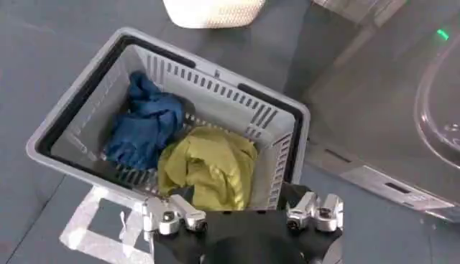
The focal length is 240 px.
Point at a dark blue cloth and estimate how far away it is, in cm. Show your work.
Pixel: (144, 122)
Opposite edges: (131, 168), (160, 91)
Span in the image = √((160 - 131)² + (168 - 91)²) = 82 px
True span ≈ 20.0 cm
Depth = focal length × true span / span in the image = 240 × 20.0 / 82 = 58.5 cm
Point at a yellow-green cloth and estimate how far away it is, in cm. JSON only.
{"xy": [209, 166], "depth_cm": 53.6}
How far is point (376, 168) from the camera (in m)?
0.659
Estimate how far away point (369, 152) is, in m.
0.610
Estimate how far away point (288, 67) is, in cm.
83.3
